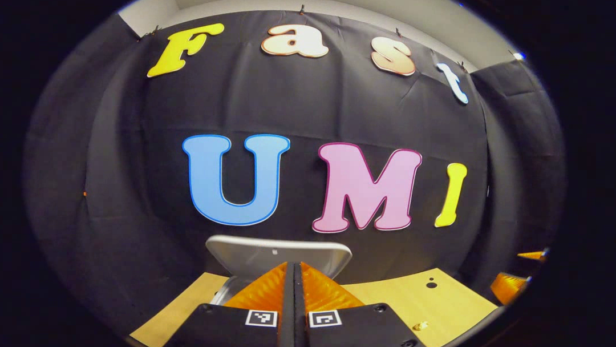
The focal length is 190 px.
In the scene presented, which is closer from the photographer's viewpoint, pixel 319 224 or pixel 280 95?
pixel 280 95

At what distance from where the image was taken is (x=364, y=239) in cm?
57.3

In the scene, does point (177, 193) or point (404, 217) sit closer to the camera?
point (177, 193)

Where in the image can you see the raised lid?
(277, 254)

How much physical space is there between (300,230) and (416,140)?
51.9 cm

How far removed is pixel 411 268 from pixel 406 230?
26.9 cm

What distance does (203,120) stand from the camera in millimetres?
470

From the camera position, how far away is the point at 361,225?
1.838 ft

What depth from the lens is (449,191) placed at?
0.57m

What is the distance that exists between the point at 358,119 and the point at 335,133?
0.09 meters

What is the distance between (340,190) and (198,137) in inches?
18.38

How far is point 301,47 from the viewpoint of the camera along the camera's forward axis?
0.47 metres

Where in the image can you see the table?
(414, 300)

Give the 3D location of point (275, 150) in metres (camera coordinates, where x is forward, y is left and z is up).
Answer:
(0.504, 0.092, 0.073)

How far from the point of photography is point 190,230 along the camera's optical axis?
52.2 centimetres

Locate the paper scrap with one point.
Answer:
[419, 325]

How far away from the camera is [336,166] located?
0.52 m

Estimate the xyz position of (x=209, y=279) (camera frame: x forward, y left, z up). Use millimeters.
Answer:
(546, 397, -496)

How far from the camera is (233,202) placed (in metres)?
0.52

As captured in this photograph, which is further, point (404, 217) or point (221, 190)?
point (404, 217)
